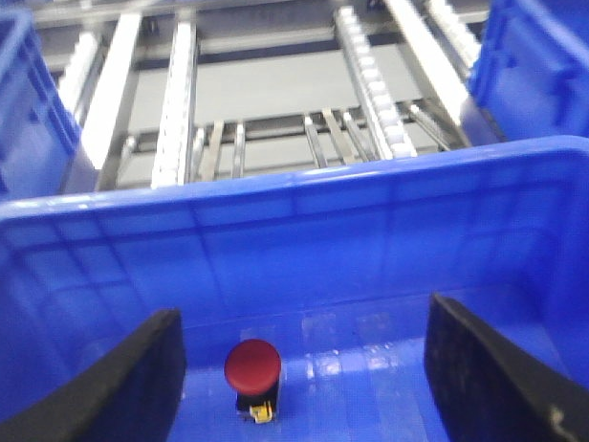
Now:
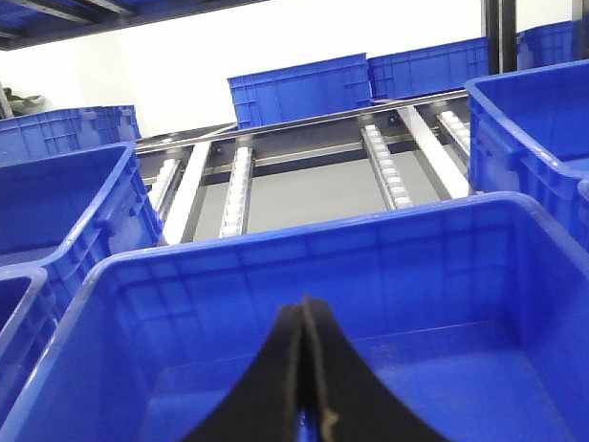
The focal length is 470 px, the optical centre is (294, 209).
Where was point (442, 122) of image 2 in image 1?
[430, 12]
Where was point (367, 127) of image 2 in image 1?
[342, 11]
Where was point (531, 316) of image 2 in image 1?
[570, 296]
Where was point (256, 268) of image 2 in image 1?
[218, 229]
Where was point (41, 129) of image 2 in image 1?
out of view
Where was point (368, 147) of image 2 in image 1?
[343, 38]
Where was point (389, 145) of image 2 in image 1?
[369, 37]
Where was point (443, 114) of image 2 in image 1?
[433, 1]
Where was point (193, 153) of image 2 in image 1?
[119, 27]
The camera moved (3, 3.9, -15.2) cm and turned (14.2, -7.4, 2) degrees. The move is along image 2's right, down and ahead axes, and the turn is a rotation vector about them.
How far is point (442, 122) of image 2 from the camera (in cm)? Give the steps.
Match in image 1: (430, 12)
Lens distortion: small
With the camera's turn undone = (430, 12) rotated by (-14.2, 7.4, -2) degrees = (482, 128)
Parallax in x = 482 − 442 = 40 px
Pixels from centre = 482 − 294 = 188 px
Depth = (focal length × move right − pixels from centre × move ahead) ÷ parallax = (470 × 3 − 188 × (-15.2)) ÷ 40 = (1410 − (-2857.6)) ÷ 40 = 4267.6 ÷ 40 = 106.7 cm
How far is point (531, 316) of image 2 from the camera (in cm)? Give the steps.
Match in image 1: (570, 296)
Lens distortion: small
With the camera's turn undone = (570, 296) rotated by (-14.2, 7.4, -2) degrees = (694, 428)
Parallax in x = 694 − 531 = 163 px
Pixels from centre = 694 − 294 = 400 px
Depth = (focal length × move right − pixels from centre × move ahead) ÷ parallax = (470 × 3 − 400 × (-15.2)) ÷ 163 = (1410 − (-6080)) ÷ 163 = 7490 ÷ 163 = 46.0 cm
